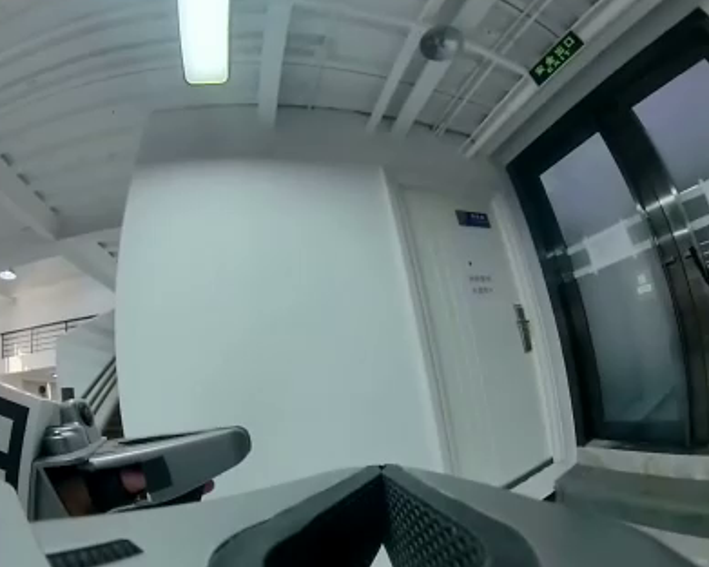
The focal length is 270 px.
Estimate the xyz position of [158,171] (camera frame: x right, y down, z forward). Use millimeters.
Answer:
(-996, -601, 1236)

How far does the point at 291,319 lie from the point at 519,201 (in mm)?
1985

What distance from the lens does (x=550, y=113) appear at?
63.98 inches

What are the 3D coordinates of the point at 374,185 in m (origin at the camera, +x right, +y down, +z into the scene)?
(0.111, -0.579, 1.590)

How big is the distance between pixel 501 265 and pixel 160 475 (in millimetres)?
1988

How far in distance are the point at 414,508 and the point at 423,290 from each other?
1.44 meters

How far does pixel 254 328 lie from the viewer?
3.623 ft

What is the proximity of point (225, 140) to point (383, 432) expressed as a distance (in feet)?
5.66

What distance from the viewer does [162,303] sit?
1.02 m

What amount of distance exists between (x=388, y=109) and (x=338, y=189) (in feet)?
2.66

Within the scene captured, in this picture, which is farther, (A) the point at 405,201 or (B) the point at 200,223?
(A) the point at 405,201

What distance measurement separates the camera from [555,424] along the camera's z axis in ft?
4.56

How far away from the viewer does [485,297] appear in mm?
1596

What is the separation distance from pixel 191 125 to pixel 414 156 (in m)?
1.39

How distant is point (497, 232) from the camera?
1825mm

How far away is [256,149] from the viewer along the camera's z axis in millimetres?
1444

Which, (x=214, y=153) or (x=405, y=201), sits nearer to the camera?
(x=214, y=153)

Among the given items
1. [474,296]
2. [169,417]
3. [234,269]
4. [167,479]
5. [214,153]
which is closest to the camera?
[167,479]

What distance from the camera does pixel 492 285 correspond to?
164.9cm

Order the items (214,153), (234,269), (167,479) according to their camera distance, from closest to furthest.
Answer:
(167,479) < (234,269) < (214,153)

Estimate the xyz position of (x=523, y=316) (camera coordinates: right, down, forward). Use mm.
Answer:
(1154, 194, 1644)

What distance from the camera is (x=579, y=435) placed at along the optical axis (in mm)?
1391

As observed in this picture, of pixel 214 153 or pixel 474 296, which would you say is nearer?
pixel 214 153
